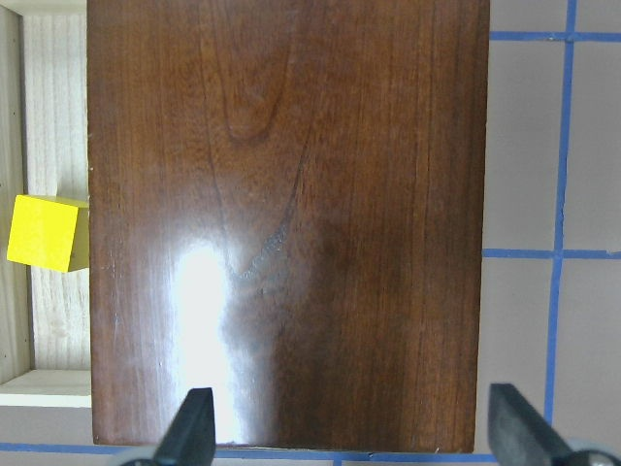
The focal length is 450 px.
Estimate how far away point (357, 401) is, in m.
0.300
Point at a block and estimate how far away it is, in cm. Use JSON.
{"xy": [49, 238], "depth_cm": 33.2}
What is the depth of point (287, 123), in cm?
29.0
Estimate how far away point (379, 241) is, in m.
0.294
